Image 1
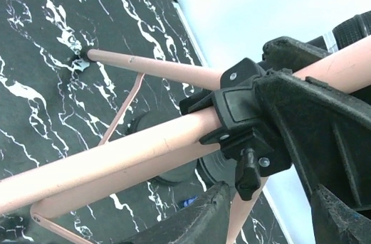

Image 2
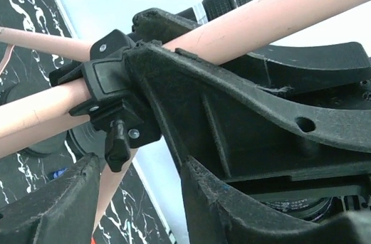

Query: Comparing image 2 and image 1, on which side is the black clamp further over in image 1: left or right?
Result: right
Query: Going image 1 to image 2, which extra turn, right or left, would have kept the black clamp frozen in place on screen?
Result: left
